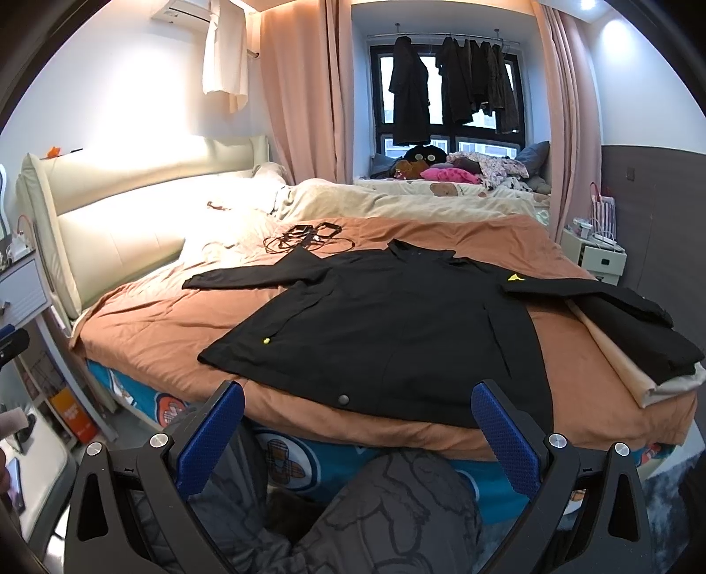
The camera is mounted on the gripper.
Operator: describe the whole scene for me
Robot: A black jacket is spread out on a bed with an orange-brown cover, with folded fabric at the right edge and a dark cable near the back. Behind it, dark clothes hang in front of a window framed by pinkish curtains. Gripper jaws with blue pads and someone's legs in dark grey trousers are in the foreground.
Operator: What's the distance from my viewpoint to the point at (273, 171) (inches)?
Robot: 67.0
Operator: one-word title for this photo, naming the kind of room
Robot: Bedroom
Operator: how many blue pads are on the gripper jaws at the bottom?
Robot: two blue pads
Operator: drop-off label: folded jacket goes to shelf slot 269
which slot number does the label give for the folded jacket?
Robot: The label gives shelf slot 269.
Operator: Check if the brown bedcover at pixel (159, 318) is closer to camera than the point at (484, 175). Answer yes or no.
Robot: yes
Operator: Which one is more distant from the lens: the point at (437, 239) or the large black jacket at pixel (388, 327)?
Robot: point at (437, 239)
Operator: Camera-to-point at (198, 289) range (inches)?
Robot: 30.0
